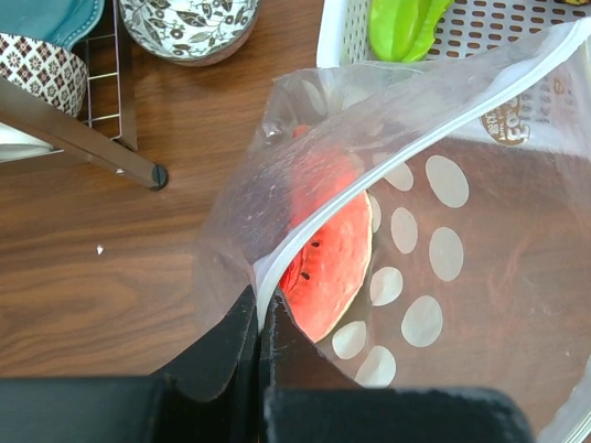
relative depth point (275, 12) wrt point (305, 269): 19 cm
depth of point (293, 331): 10 cm
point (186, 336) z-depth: 37 cm
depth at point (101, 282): 38 cm
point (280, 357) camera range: 9 cm
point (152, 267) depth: 38 cm
